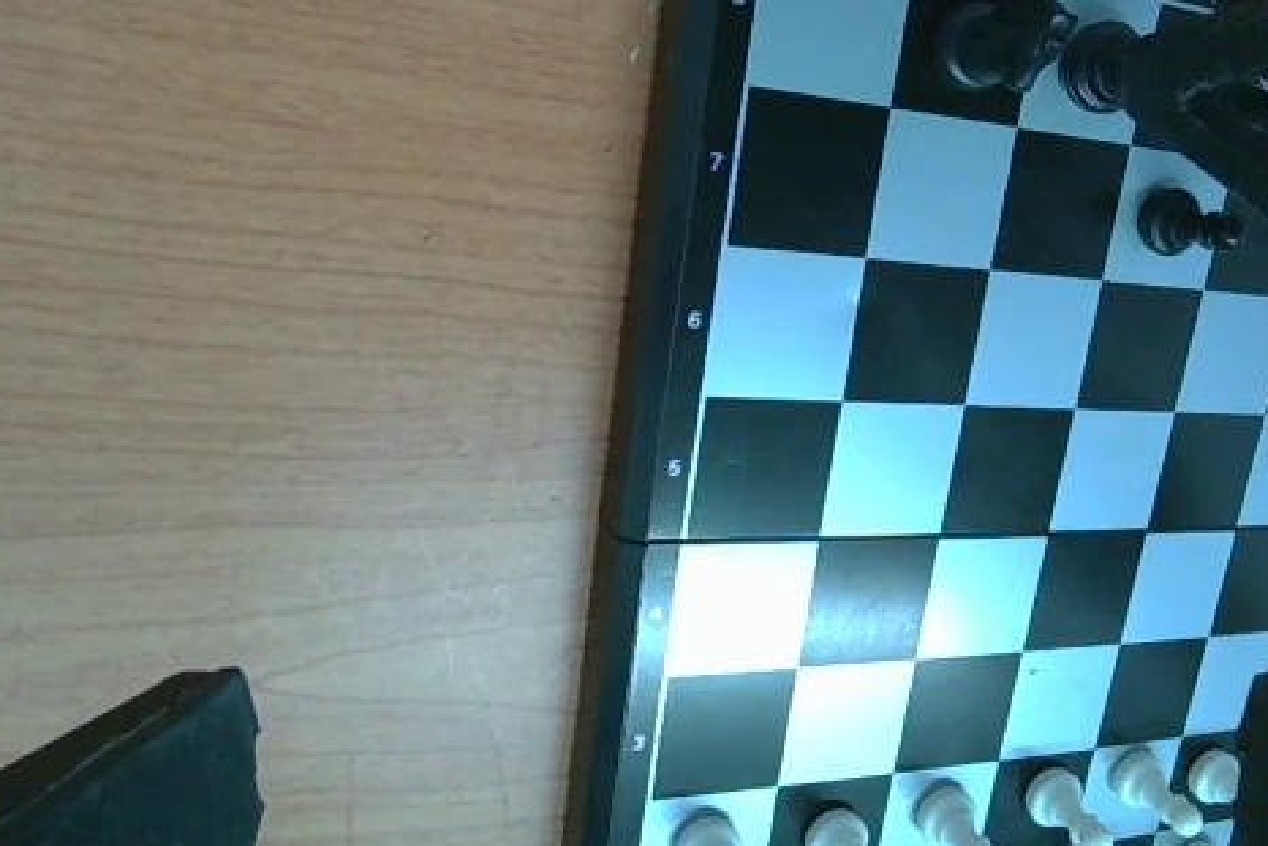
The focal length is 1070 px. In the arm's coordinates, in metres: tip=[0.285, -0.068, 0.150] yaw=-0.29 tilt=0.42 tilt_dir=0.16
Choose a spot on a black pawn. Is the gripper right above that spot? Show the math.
Black pawn: at (1171, 218)
Spot straight below the gripper: (496, 363)
Error right in the picture ≈ 0.151 m
Error up in the picture ≈ 0.025 m
Picture right, in the arm's axes = (cos(yaw), sin(yaw)) = (cos(-0.29), sin(-0.29)) = (0.958, -0.286)
Picture up, in the arm's axes = (-sin(yaw), cos(yaw)) = (0.286, 0.958)
Move = error right × picture right + error up × picture up = 0.151 × (0.958, -0.286) + 0.025 × (0.286, 0.958) = (0.152, -0.019) m
Goal = tip + move = (0.285, -0.068) + (0.152, -0.019) = (0.437, -0.087) m
Length of the move = √(0.152² + (-0.019)²) = 0.153 m
Lined up (within 0.02 m)? 0.153 ≥ 0.02, so no
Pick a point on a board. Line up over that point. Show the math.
Board: at (983, 485)
Spot straight below the gripper: (496, 363)
Error right in the picture ≈ 0.109 m
Error up in the picture ≈ -0.036 m
Picture right, in the arm's axes = (cos(yaw), sin(yaw)) = (cos(-0.29), sin(-0.29)) = (0.958, -0.286)
Picture up, in the arm's axes = (-sin(yaw), cos(yaw)) = (0.286, 0.958)
Move = error right × picture right + error up × picture up = 0.109 × (0.958, -0.286) + (-0.036) × (0.286, 0.958) = (0.094, -0.066) m
Goal = tip + move = (0.285, -0.068) + (0.094, -0.066) = (0.379, -0.134) m
Length of the move = √(0.094² + (-0.066)²) = 0.115 m
Already lined up (within 0.02 m)? 0.115 ≥ 0.02, so no
